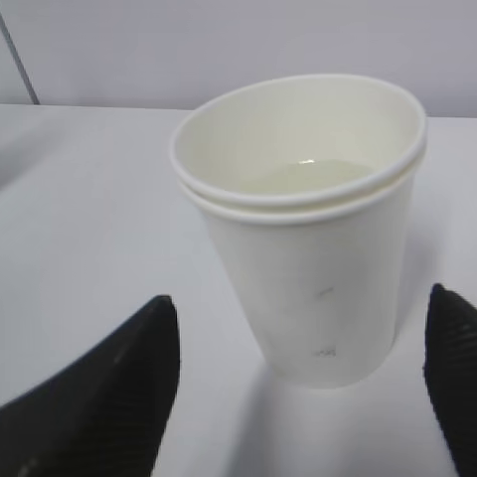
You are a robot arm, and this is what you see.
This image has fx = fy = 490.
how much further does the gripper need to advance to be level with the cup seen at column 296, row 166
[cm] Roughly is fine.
8
